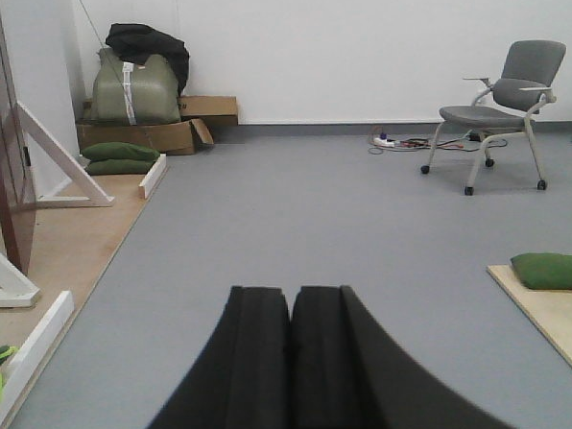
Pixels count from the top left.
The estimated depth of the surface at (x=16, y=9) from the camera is 2.30 m.
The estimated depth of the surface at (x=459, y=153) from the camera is 3.55 m.
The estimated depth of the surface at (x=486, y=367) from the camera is 1.43 m.
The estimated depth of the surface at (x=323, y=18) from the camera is 3.69 m.
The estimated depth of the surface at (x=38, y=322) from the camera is 1.48 m.
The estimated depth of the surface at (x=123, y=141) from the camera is 3.42 m.
